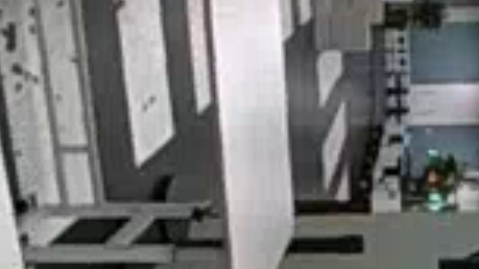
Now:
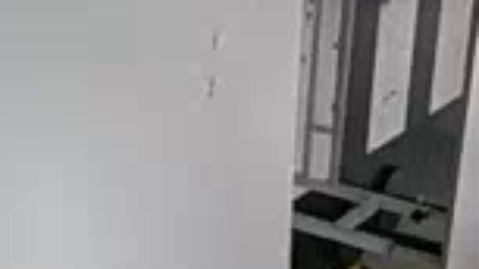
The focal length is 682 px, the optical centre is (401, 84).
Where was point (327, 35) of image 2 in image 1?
[58, 49]
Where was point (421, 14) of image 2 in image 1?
[166, 12]
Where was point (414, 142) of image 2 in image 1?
[186, 145]
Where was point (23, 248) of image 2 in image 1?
out of view
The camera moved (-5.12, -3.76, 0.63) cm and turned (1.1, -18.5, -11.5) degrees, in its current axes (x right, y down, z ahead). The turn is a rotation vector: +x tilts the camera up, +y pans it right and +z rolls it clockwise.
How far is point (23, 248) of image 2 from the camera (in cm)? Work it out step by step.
In image 1: out of view, so can't triangulate
Estimated depth ≈ 41.7 cm
